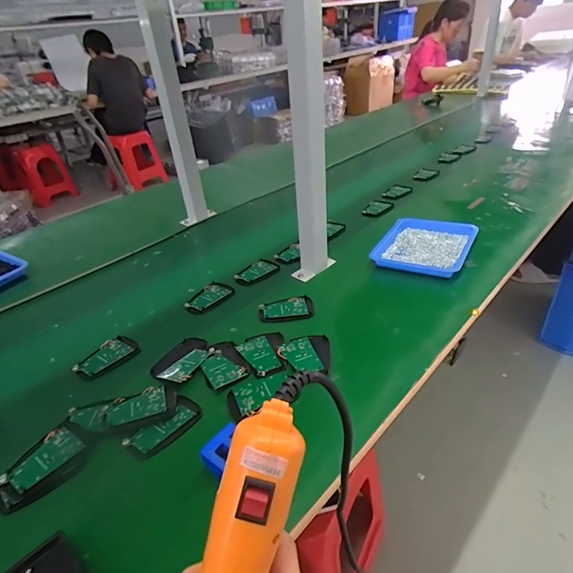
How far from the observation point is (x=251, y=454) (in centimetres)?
20.3

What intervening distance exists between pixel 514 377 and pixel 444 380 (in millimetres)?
313

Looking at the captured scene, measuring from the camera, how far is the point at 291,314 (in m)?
0.709

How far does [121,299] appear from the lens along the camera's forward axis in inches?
36.48

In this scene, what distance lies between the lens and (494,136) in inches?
65.51

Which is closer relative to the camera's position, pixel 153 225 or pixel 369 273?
pixel 369 273

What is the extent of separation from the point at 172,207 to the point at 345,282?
2.722 ft

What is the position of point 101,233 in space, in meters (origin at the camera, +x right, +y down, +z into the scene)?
(-0.534, -0.154, 1.156)

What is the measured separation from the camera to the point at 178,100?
0.997 metres

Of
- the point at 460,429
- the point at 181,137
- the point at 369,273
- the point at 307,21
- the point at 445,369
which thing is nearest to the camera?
the point at 307,21

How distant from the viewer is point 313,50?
2.024ft

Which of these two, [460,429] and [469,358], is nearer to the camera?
[460,429]

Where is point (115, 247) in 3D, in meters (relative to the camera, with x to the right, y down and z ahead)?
(-0.526, -0.119, 1.227)

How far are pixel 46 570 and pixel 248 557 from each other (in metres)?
0.318

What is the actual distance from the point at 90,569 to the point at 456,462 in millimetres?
1111

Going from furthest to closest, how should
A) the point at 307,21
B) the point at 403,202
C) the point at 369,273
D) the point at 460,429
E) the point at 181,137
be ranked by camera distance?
the point at 460,429, the point at 403,202, the point at 181,137, the point at 369,273, the point at 307,21

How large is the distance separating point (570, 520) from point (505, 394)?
0.433 meters

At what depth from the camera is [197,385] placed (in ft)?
1.865

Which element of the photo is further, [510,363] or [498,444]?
[510,363]

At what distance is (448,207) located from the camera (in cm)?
107.2

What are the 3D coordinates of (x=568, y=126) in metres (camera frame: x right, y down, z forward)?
(1.482, -0.837, 2.066)

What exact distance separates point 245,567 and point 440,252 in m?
0.760

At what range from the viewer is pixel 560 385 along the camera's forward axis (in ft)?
4.747
